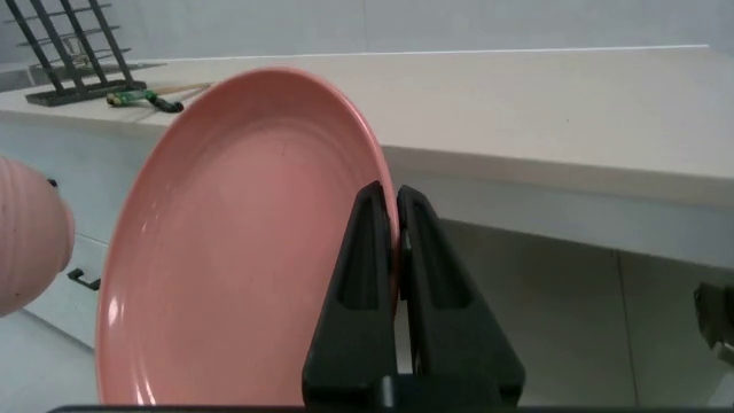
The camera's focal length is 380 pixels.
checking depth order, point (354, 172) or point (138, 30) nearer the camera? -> point (354, 172)
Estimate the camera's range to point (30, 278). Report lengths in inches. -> 11.6
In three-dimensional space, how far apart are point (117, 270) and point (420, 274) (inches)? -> 6.4
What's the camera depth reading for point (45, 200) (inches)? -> 11.8
